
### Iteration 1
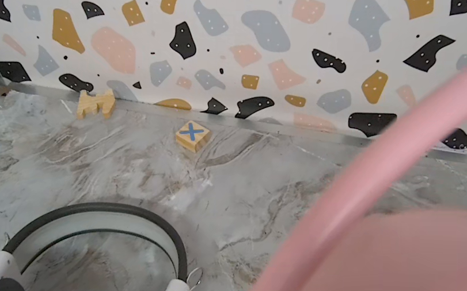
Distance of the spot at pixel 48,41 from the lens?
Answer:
20.0 inches

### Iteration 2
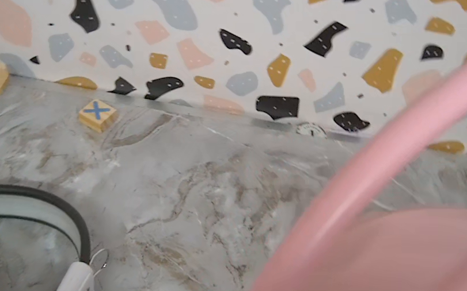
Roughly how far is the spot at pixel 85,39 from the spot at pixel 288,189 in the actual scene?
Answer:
11.3 inches
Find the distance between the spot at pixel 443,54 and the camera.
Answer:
18.5 inches
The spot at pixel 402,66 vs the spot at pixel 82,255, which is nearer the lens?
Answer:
the spot at pixel 82,255
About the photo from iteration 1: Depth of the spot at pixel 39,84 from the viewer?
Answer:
21.9 inches
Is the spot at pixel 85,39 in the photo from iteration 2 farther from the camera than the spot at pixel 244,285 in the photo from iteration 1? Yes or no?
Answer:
yes

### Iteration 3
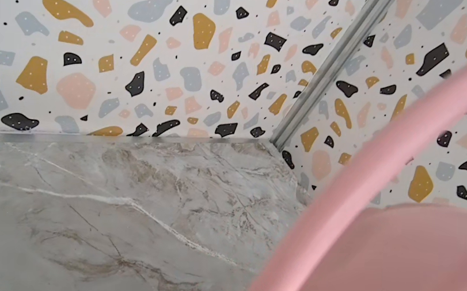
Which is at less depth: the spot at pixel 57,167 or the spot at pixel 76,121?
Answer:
the spot at pixel 57,167
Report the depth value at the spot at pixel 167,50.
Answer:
23.9 inches

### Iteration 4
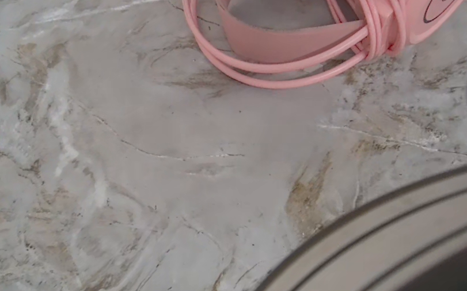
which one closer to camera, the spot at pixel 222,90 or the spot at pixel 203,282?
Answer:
the spot at pixel 203,282
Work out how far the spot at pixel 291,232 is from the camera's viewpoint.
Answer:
10.7 inches
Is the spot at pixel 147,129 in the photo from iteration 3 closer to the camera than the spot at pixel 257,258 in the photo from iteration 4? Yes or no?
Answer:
no

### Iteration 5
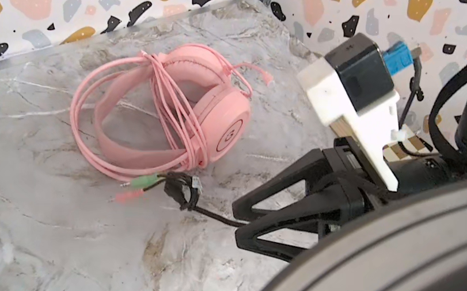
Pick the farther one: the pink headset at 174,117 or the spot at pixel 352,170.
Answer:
the pink headset at 174,117
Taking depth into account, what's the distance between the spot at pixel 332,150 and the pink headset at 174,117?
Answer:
9.6 inches
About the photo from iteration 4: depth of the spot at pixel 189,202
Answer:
11.3 inches
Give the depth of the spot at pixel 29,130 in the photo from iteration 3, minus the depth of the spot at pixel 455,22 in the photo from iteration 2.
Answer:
4.4 inches
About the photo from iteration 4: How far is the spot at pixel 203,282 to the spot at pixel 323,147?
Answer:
5.2 inches
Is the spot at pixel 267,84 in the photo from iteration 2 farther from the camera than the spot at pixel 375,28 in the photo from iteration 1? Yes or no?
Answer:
yes
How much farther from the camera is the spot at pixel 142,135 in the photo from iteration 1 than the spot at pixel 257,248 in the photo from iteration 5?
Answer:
7.6 inches
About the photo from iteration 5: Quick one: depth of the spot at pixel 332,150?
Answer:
11.7 inches
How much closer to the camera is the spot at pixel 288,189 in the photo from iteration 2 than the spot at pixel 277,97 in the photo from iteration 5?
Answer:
10.1 inches
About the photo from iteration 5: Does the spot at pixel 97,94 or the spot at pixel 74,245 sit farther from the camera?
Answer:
the spot at pixel 97,94
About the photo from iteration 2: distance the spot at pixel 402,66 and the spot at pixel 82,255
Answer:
15.9 inches
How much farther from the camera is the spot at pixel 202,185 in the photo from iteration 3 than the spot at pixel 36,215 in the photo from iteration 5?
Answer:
9.0 inches
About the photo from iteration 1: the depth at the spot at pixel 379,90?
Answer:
18.7 inches
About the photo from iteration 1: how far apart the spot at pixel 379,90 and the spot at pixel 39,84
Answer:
18.1 inches
